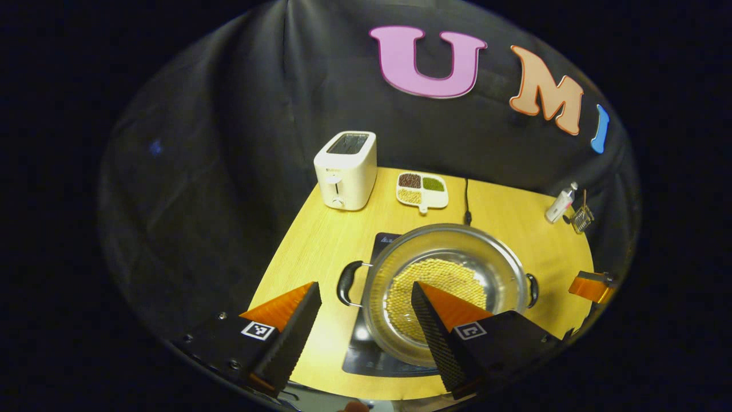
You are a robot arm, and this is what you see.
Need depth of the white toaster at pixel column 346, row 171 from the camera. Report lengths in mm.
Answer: 382 mm.
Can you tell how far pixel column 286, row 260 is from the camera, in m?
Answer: 0.366 m.
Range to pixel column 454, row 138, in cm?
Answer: 50.0 cm.
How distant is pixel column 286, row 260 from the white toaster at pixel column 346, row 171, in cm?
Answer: 25.9 cm.
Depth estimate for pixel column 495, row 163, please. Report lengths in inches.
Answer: 20.2 in.
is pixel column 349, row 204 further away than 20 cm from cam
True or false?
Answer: True.
